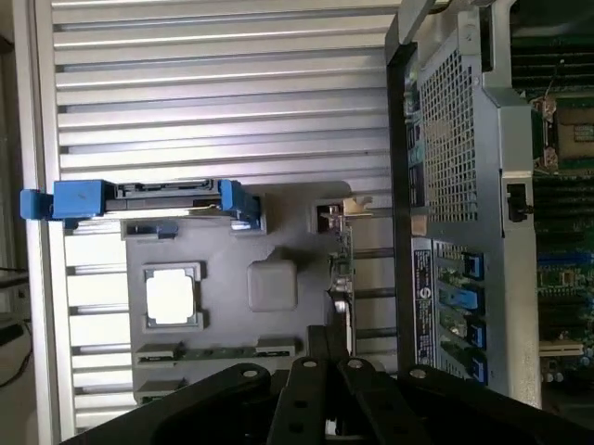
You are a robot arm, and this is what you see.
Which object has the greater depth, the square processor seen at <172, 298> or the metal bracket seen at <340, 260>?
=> the square processor
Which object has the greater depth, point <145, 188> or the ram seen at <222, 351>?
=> the ram seen at <222, 351>
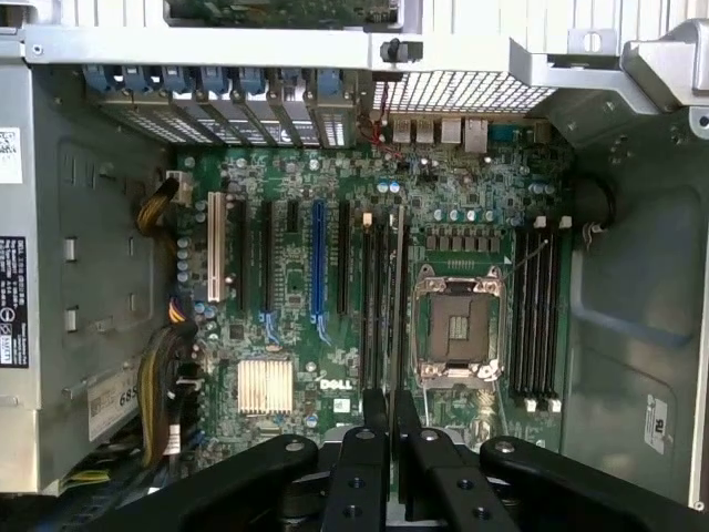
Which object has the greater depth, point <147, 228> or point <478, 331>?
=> point <478, 331>
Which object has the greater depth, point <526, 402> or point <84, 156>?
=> point <526, 402>
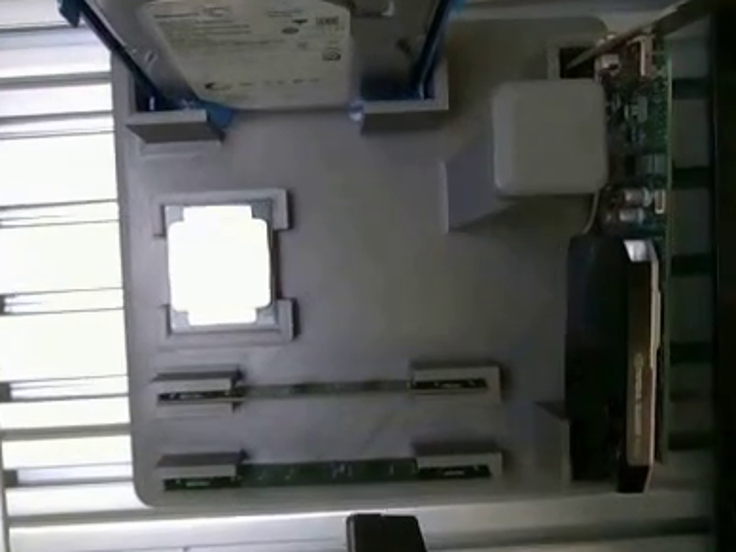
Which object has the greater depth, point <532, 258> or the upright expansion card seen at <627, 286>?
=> point <532, 258>
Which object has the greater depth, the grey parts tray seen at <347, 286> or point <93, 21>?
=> the grey parts tray seen at <347, 286>
